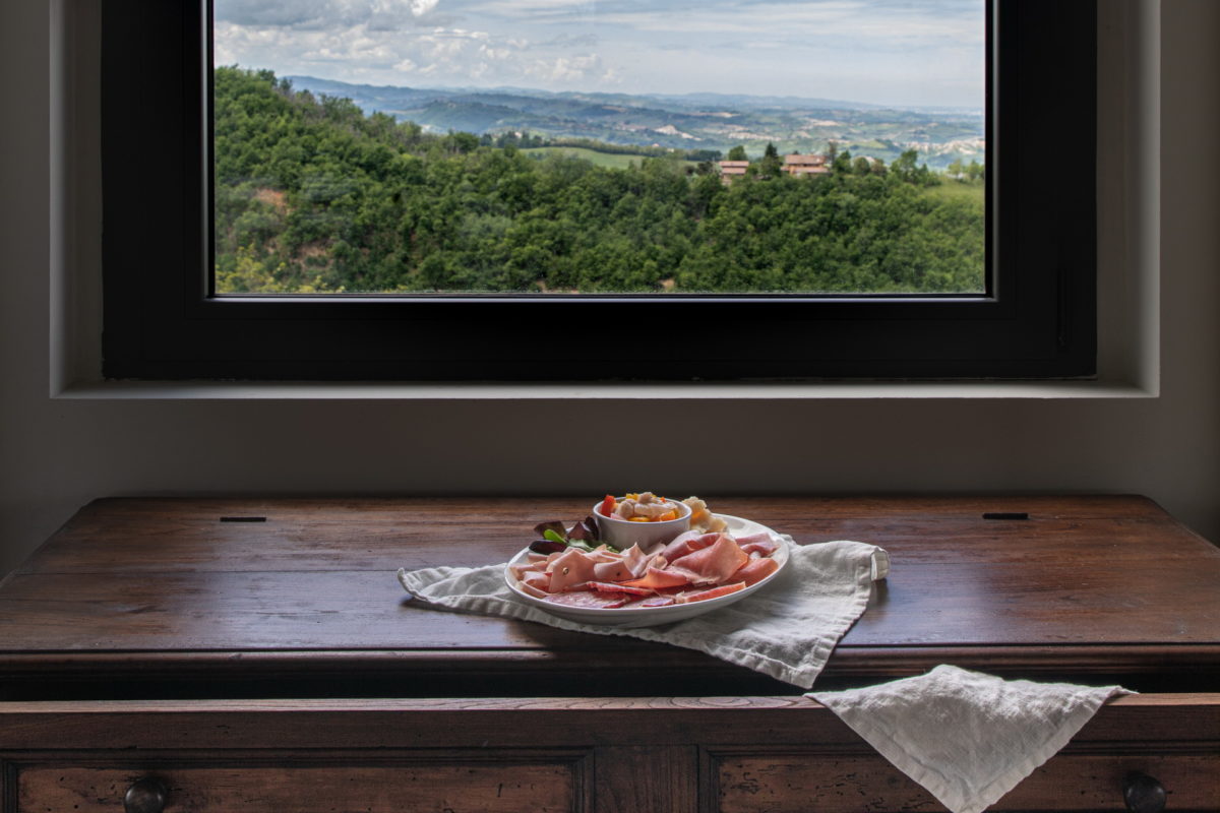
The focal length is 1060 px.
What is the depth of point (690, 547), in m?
0.986
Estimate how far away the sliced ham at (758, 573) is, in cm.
97.1
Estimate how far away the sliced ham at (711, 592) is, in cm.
91.7
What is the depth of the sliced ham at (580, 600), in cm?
91.5
